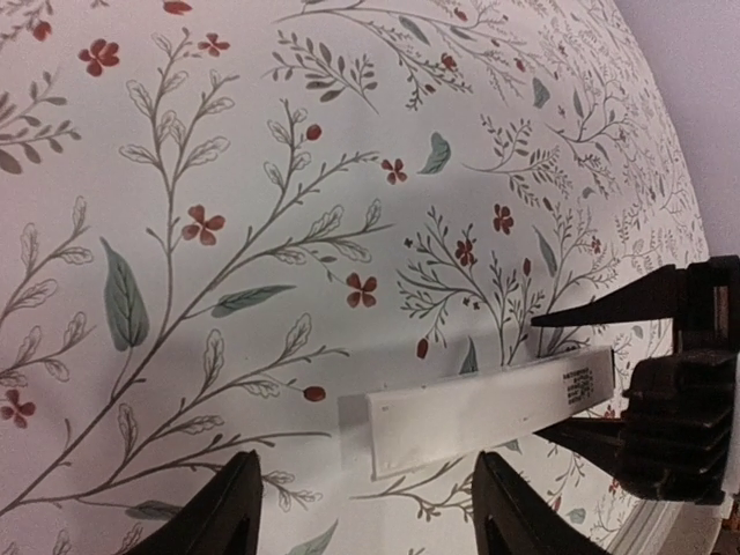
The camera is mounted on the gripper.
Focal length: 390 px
Operator: Depth reading at the spot at pixel <301, 195>?
a: 246 mm
b: 427 mm
c: 142 mm
d: 742 mm
Robot: c
Operator: Order the spot at pixel <535, 93> and the spot at pixel <101, 49> by distance to the camera: which is closest?
a: the spot at pixel <101, 49>
b: the spot at pixel <535, 93>
Robot: a
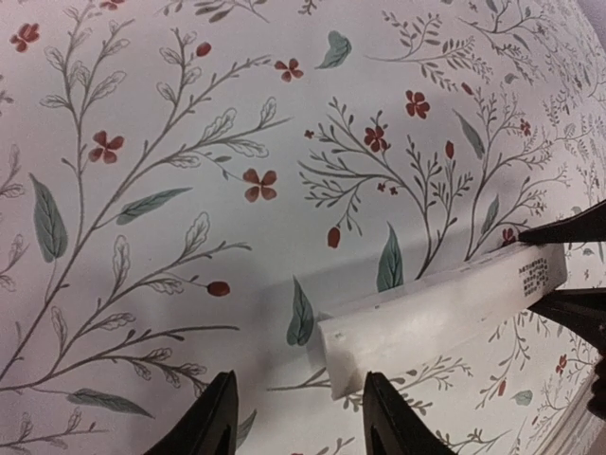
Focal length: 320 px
Operator: Depth reading at the spot at pixel <176, 177>?
a: 213 mm
b: 113 mm
Robot: b
Operator: Order the spot at pixel <543, 81> and the spot at pixel <258, 209> by distance to the camera: which is closest?
a: the spot at pixel <543, 81>
b: the spot at pixel <258, 209>
Robot: b
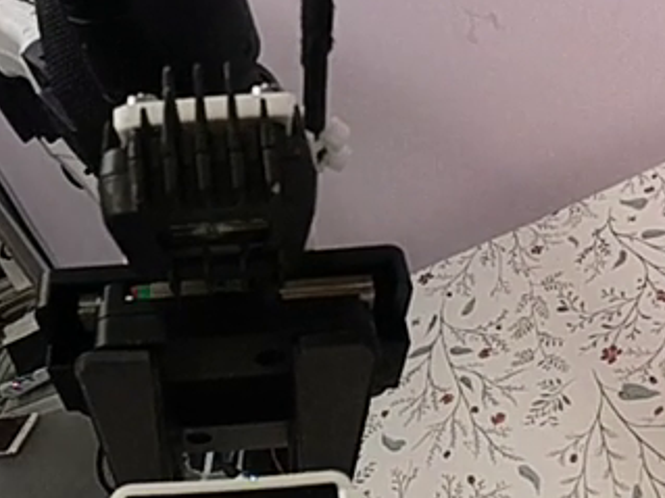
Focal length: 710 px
Operator: Depth reading at the spot at pixel <3, 471>?
a: 2159 mm
b: 3591 mm
c: 780 mm
d: 1298 mm
Robot: c
Operator: Order the spot at pixel <259, 196> and the spot at pixel <515, 315> by distance to the camera: which is closest?
a: the spot at pixel <259, 196>
b: the spot at pixel <515, 315>
Robot: a
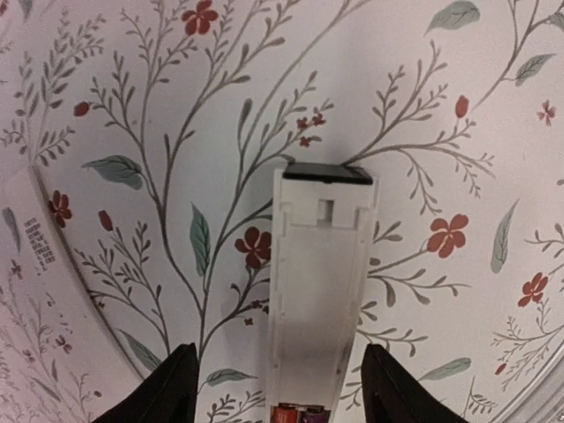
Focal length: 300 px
Operator: Depth reading at the spot at pixel <502, 274>?
a: 187 mm
b: 103 mm
Robot: b
Operator: Order the spot at pixel <285, 409> and the spot at pixel <174, 345> by distance to the camera: which is closest?
a: the spot at pixel <174, 345>
b: the spot at pixel <285, 409>
Robot: b
